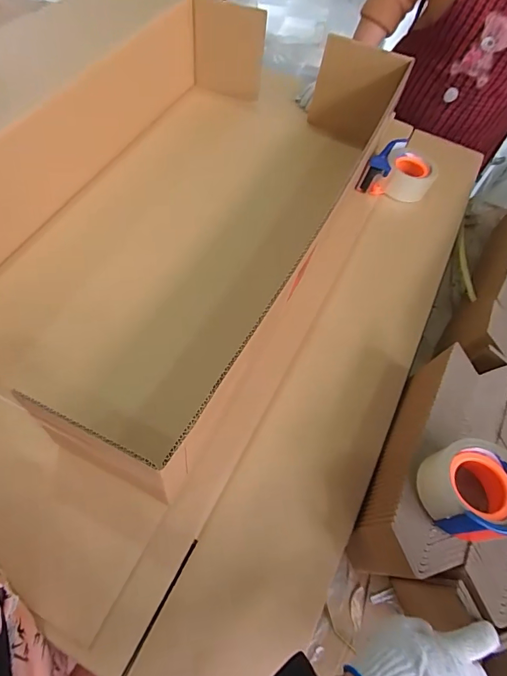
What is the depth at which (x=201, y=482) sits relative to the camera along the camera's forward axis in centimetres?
50.8

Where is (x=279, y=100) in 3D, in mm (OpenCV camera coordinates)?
(51, -589, 1080)

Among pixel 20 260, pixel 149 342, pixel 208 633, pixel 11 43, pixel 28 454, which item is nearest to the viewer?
pixel 208 633

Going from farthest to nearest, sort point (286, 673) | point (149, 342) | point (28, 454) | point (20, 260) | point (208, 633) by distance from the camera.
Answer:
1. point (20, 260)
2. point (149, 342)
3. point (28, 454)
4. point (208, 633)
5. point (286, 673)

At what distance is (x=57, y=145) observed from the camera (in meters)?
0.693

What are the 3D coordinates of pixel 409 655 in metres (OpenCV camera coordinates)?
(0.133, 0.281, 0.343)

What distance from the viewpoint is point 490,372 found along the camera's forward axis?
1.946 feet

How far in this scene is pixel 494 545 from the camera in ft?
1.504

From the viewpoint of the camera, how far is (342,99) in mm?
961

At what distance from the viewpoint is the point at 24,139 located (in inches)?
26.11

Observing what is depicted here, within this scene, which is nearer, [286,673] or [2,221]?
[286,673]

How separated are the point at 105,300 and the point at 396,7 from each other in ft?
3.160

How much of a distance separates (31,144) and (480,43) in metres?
0.949

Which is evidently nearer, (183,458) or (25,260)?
(183,458)

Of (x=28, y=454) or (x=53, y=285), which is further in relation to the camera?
(x=53, y=285)

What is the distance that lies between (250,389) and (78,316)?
1.041 feet

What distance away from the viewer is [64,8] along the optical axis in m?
1.090

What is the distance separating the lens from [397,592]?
0.557 meters

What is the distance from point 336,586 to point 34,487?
0.449m

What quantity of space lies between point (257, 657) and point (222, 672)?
4.1 centimetres

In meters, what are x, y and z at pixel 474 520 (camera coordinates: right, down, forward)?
(0.215, 0.185, 0.411)

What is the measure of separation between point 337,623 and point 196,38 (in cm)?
119.2

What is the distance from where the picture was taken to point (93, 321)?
2.111 ft
